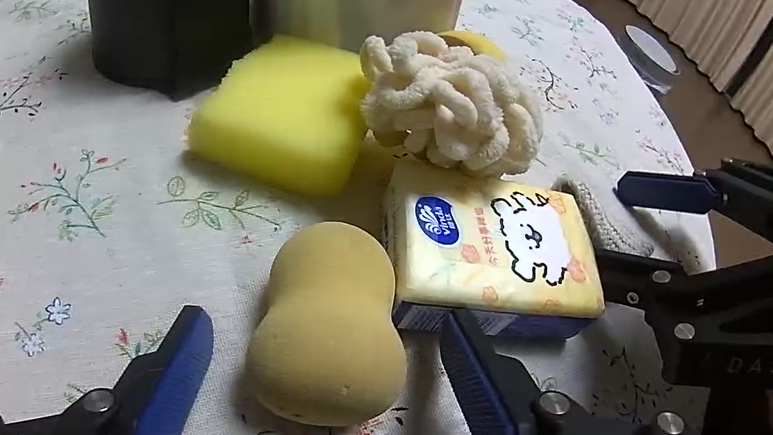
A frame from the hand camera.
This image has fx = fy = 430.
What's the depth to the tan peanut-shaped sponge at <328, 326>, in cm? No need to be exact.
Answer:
9 cm
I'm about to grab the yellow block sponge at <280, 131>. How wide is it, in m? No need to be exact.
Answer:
0.06 m
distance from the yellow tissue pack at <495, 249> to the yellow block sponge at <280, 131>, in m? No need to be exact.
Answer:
0.08 m
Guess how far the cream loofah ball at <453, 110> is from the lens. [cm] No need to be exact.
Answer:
11 cm
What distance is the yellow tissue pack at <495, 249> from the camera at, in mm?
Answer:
122 mm
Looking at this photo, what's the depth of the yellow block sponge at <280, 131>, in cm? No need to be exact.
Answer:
14 cm
